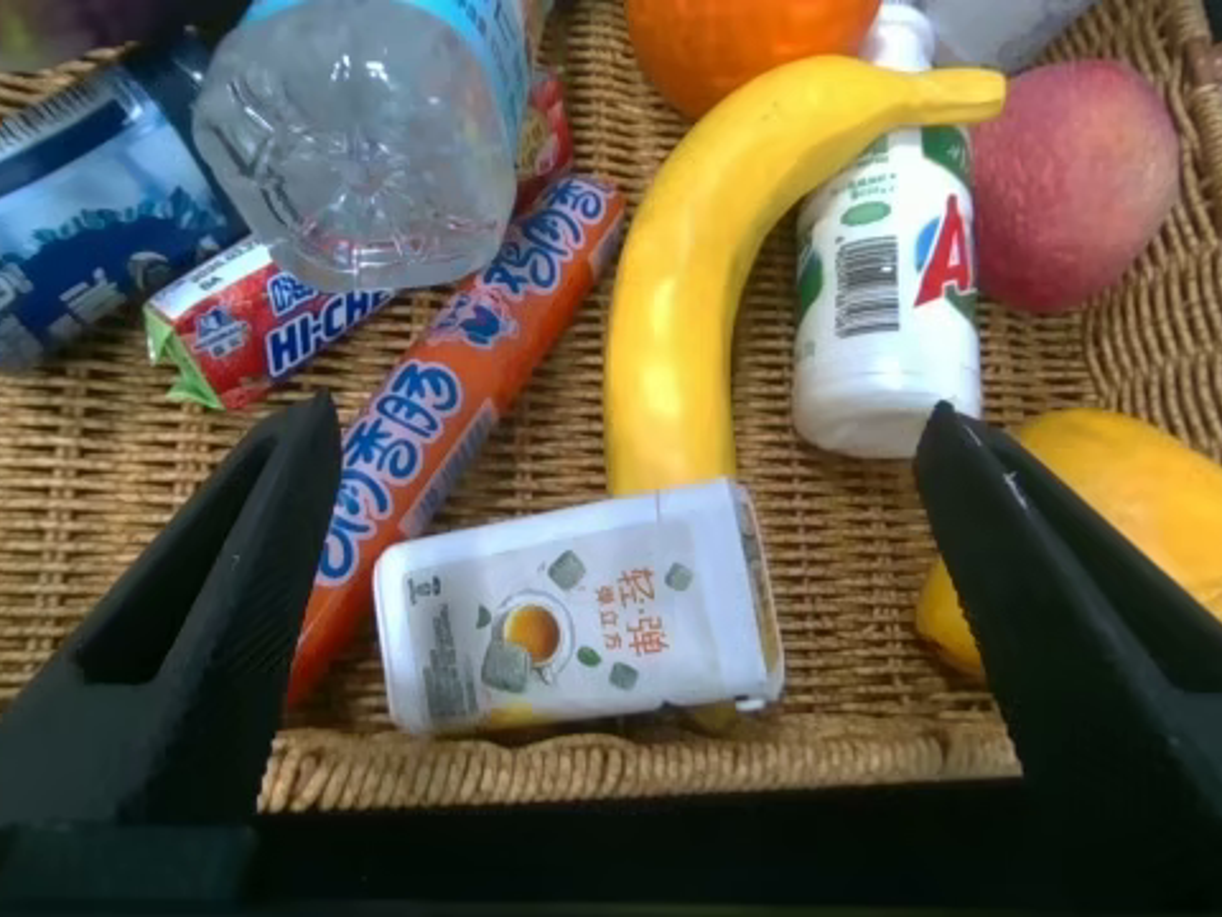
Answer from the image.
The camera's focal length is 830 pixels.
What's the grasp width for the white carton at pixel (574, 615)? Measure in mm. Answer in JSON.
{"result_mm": 41}
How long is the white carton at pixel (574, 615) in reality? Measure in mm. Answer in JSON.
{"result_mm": 79}
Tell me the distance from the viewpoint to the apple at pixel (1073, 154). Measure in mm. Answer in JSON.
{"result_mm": 241}
